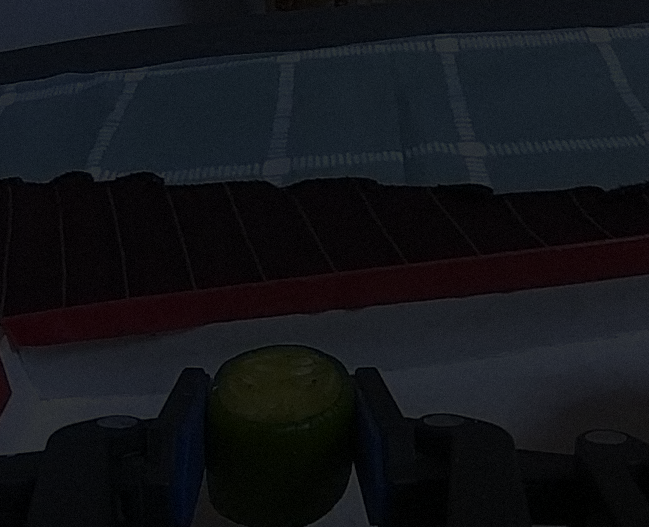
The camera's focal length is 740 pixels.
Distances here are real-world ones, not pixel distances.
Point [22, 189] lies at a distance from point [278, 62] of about 16.6 cm.
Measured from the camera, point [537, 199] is 28.7 cm away.
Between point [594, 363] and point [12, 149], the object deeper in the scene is point [12, 149].
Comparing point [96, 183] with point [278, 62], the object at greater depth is point [278, 62].
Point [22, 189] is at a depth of 33.0 cm.
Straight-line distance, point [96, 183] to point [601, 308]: 21.9 cm.
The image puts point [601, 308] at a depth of 21.6 cm.
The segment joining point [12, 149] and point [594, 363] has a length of 31.4 cm.
